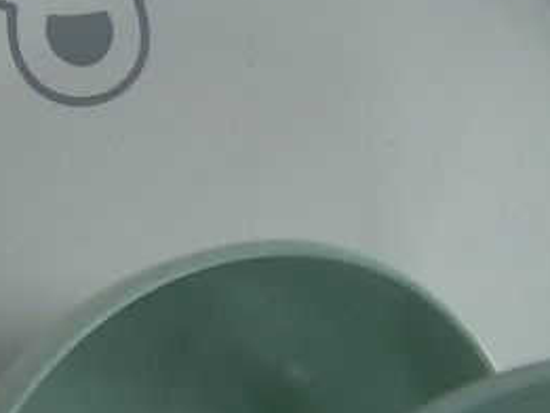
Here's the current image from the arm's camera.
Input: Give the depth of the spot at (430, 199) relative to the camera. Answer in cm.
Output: Around 28.1 centimetres
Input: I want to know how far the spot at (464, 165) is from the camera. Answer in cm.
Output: Around 28.7 centimetres
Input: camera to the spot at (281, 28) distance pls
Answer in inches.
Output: Around 10.0 inches
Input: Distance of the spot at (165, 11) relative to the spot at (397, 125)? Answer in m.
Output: Around 0.074 metres
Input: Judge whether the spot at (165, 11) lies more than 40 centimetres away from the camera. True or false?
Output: False
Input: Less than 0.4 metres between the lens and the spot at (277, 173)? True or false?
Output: True
